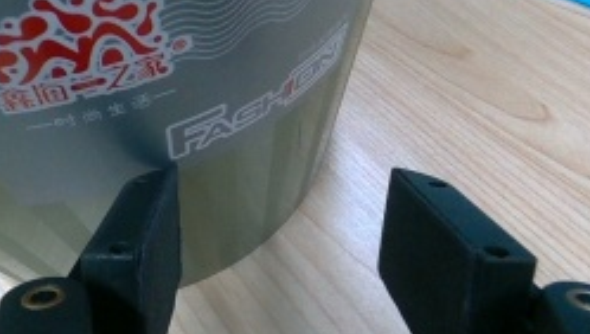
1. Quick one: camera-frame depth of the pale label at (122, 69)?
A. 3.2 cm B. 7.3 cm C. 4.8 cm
B. 7.3 cm
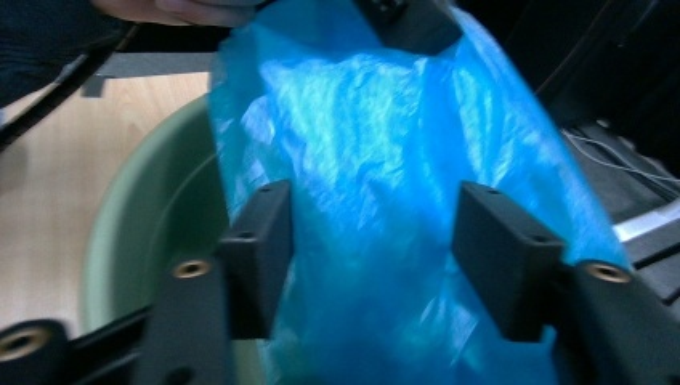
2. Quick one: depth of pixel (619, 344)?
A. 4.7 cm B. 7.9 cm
A. 4.7 cm
